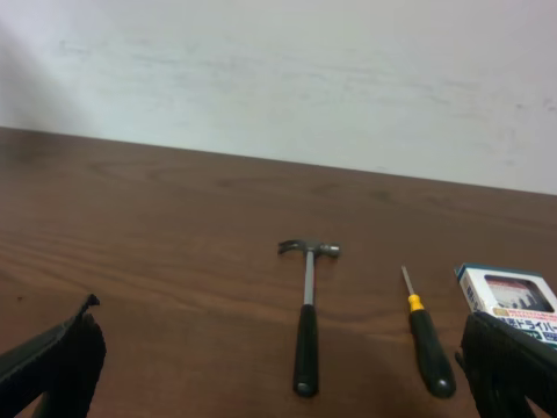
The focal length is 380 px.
Prompt: What is the full left/right, up/down, forward/back move of the jaws toward the screwdriver in inches?
Response: right 4.6 inches; down 6.1 inches; forward 5.3 inches

Prompt: How far forward, along the gripper's axis, is the hammer from the tips of the jaws in inches?
Response: roughly 11.1 inches

Prompt: How far to the side of the end effector does the hammer lie in inches?
Response: right 1.4 inches

